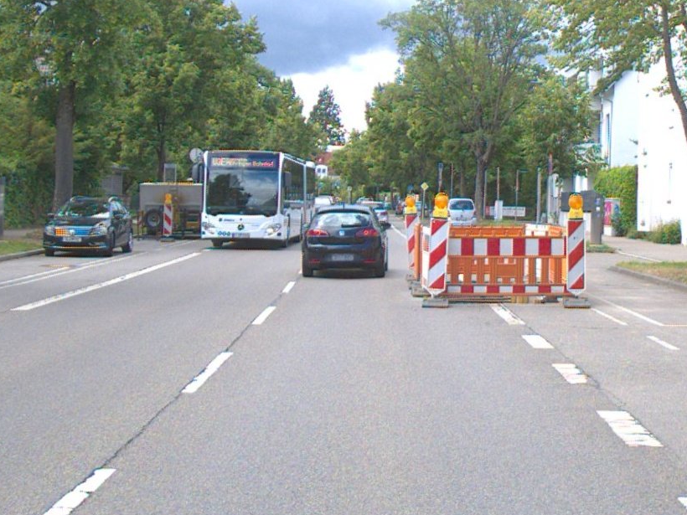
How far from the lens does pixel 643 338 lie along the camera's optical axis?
15630 mm

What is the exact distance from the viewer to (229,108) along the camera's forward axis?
208 ft

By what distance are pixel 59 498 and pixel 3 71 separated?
37683 millimetres

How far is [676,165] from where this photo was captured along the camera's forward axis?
49783mm

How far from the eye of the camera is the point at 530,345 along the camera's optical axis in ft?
48.6

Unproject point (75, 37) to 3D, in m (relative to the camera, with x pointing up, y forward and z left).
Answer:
(6.68, 43.47, 8.45)

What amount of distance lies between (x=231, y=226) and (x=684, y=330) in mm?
27281

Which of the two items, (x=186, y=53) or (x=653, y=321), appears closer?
(x=653, y=321)

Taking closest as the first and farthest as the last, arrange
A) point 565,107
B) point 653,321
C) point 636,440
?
point 636,440 < point 653,321 < point 565,107

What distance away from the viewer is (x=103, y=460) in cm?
823

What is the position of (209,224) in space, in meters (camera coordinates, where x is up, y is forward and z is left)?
(1.24, 51.79, 5.02)

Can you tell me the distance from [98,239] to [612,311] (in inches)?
763

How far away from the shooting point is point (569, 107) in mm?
49548

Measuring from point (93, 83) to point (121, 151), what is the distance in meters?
15.0

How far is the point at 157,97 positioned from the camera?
59492mm

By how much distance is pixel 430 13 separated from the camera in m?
78.4

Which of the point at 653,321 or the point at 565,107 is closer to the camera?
the point at 653,321

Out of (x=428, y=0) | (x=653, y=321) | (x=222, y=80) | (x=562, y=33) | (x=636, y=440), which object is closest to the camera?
(x=636, y=440)

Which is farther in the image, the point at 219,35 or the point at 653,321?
the point at 219,35

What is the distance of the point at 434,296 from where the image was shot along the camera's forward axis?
2263cm

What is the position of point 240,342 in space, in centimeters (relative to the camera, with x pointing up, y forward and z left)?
(-91, 1524, 114)

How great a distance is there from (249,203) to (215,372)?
99.3 feet

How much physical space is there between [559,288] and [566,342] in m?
5.68
